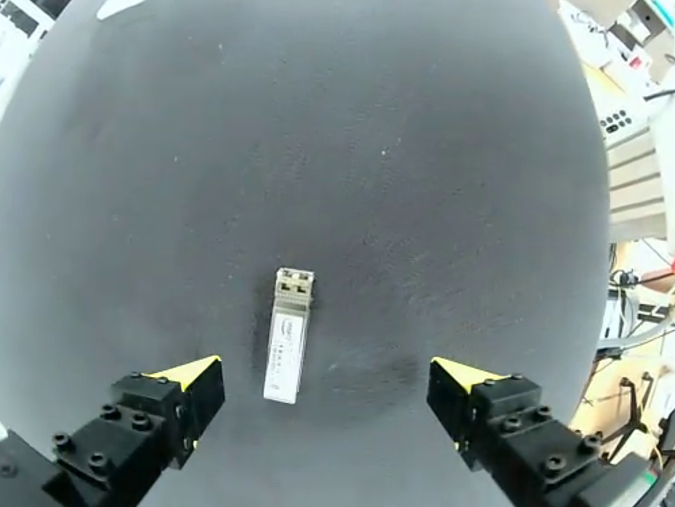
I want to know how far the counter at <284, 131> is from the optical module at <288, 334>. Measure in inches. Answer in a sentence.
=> The 3D distance between the counter at <284, 131> and the optical module at <288, 334> comes to 3.5 in.
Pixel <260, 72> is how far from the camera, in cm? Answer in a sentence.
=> Along the camera's viewing axis, pixel <260, 72> is 12.5 cm out.
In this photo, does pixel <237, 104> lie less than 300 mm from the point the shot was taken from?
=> Yes.
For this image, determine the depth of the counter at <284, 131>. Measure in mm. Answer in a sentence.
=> The counter at <284, 131> has a depth from the camera of 121 mm.
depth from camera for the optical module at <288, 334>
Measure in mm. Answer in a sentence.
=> Relative to the camera, the optical module at <288, 334> sits at a depth of 106 mm.
